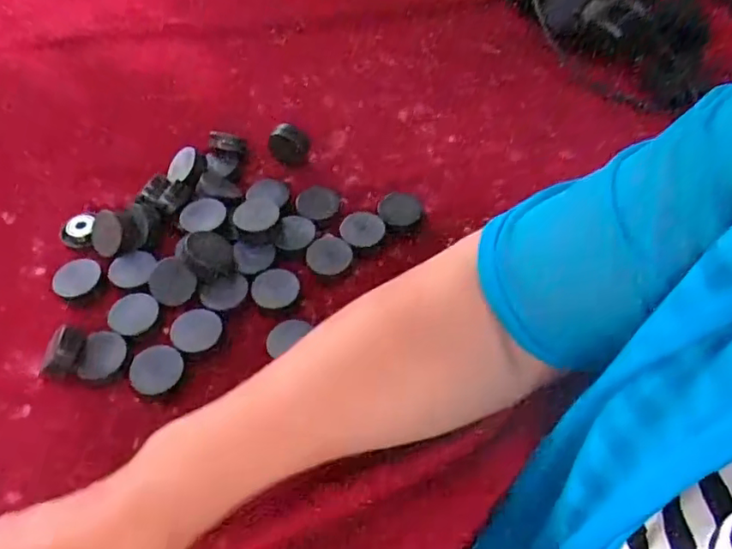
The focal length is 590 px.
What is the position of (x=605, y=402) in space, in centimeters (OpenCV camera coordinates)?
(11.0, 5.9, 27.1)

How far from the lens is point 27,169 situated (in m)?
0.46

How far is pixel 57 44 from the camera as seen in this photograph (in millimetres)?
421

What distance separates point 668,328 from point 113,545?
26.0 cm

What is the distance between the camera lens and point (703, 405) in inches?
9.07

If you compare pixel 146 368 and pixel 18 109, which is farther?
pixel 18 109

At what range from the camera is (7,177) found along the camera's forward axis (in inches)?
18.10

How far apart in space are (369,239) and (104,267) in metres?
0.19

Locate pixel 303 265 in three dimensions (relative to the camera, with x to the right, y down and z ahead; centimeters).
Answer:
(-4.4, -0.6, 41.1)

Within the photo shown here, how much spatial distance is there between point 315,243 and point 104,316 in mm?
149

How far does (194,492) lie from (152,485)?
0.066ft

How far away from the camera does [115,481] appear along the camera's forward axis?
28.1 centimetres

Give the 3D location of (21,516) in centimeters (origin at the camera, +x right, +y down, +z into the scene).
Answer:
(-15.8, 11.1, 27.0)

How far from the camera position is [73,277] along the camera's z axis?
0.41m

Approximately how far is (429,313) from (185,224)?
0.20 metres

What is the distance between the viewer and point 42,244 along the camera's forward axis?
0.45 metres

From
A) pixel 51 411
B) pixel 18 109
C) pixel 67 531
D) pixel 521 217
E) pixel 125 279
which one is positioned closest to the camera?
pixel 67 531

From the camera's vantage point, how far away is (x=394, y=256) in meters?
0.42

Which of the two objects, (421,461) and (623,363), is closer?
(623,363)

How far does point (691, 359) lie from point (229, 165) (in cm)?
35.4

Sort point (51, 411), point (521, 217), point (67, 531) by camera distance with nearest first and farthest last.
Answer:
1. point (67, 531)
2. point (521, 217)
3. point (51, 411)

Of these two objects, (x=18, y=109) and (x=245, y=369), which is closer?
(x=245, y=369)

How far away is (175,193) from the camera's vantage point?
43.6cm
